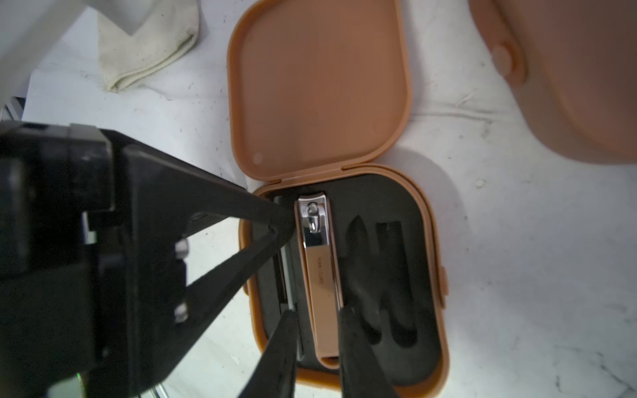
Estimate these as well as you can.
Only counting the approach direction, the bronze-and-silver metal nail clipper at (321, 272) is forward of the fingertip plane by 25 millimeters.
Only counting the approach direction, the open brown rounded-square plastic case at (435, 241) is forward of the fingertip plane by 19 millimeters.
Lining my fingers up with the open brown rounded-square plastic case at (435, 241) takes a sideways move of 54 millimeters right.
